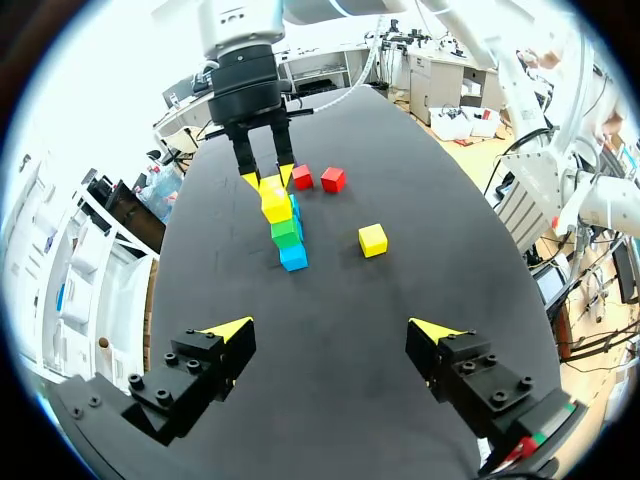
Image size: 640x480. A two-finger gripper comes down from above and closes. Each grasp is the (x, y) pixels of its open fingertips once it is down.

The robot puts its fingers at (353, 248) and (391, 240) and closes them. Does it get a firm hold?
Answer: Yes

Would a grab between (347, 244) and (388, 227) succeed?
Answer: Yes

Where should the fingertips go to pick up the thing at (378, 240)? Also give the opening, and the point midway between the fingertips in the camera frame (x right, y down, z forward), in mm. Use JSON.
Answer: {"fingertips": [[354, 249], [390, 239]], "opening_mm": 53, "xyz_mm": [60, 0, 292]}

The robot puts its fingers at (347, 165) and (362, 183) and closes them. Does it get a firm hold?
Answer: No

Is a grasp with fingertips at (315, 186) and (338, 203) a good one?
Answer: No

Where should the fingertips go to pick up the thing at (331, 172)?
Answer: [[320, 189], [348, 179]]

